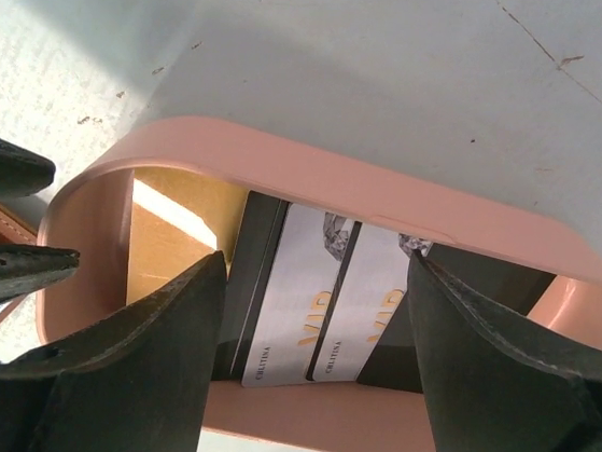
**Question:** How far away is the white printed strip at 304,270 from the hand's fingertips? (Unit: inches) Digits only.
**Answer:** 0.3

